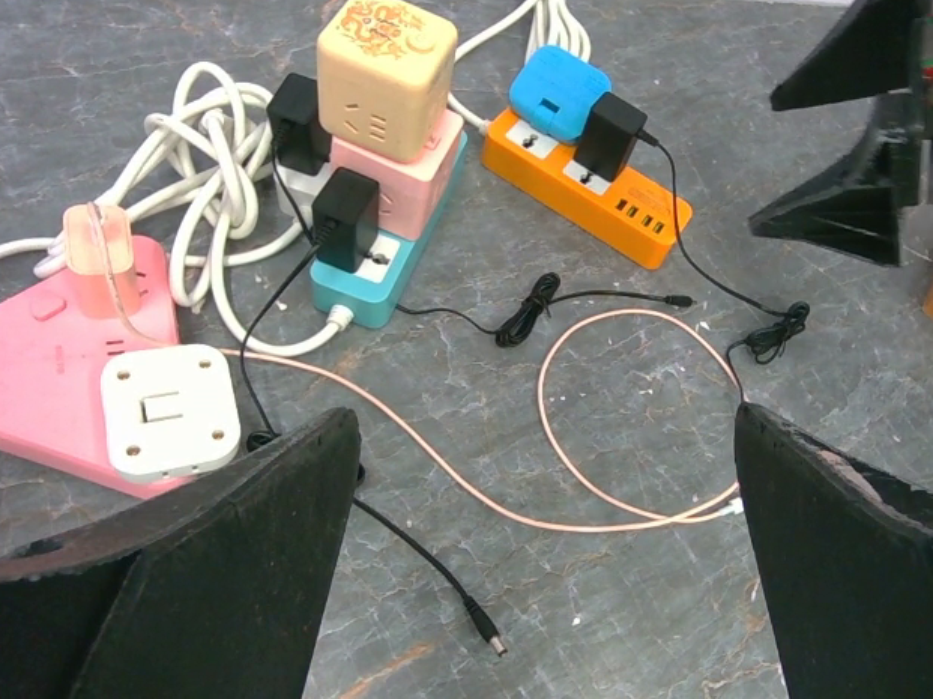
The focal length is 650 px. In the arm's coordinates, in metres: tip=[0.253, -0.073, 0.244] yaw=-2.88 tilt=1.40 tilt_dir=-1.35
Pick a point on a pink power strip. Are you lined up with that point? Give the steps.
Pink power strip: at (5, 375)
Where the gripper would land if it went straight down: (456, 583)
Error right in the image ~ -0.225 m
Error up in the image ~ 0.081 m
Image right, in the arm's axes = (cos(yaw), sin(yaw)) = (cos(-2.88), sin(-2.88)) = (-0.966, -0.259)
Image up, in the arm's axes = (-sin(yaw), cos(yaw)) = (0.259, -0.966)
Move = error right * image right + error up * image up = -0.225 * (-0.966, -0.259) + 0.081 * (0.259, -0.966) = (0.238, -0.020) m
New position = tip + move = (0.253, -0.073) + (0.238, -0.020) = (0.491, -0.093) m
Length of the move = sqrt(0.238**2 + (-0.020)**2) = 0.239 m
Lined up (within 0.02 m)? 0.239 >= 0.02, so no
